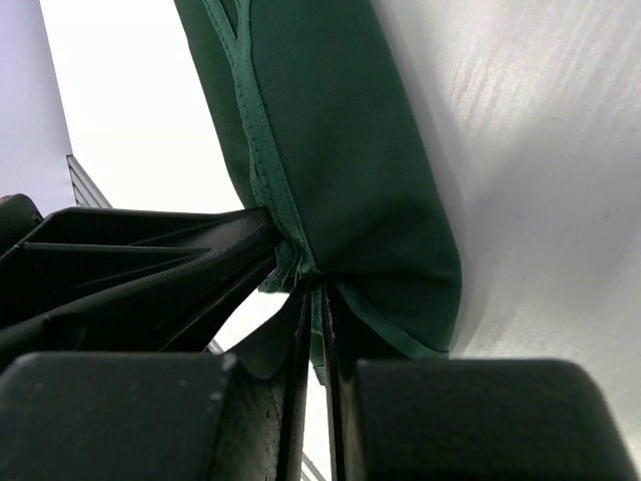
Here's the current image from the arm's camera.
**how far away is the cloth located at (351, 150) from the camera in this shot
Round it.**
12 centimetres.

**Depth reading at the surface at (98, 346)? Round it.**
9 centimetres.

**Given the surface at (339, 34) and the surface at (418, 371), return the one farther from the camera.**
The surface at (339, 34).

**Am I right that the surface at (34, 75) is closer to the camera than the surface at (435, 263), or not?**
No.

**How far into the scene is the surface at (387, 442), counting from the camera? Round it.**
3 centimetres.

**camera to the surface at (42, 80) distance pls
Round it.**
50 centimetres.

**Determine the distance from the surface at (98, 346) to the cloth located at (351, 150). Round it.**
9 centimetres.

